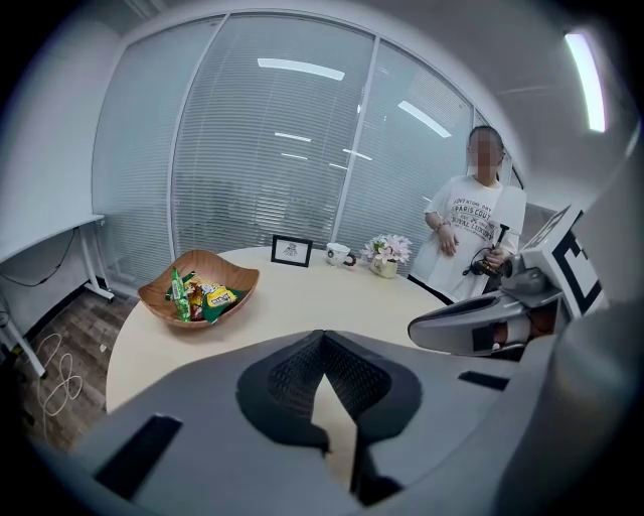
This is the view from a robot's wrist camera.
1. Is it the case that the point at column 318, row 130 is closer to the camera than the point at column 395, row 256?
No.
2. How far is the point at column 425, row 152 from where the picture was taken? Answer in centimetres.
82.9
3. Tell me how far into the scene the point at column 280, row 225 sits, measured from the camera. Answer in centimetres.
90.1
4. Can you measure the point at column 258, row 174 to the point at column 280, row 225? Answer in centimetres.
32.4
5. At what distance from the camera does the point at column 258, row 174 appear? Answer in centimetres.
76.8
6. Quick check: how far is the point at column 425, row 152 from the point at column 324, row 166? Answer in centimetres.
74.9
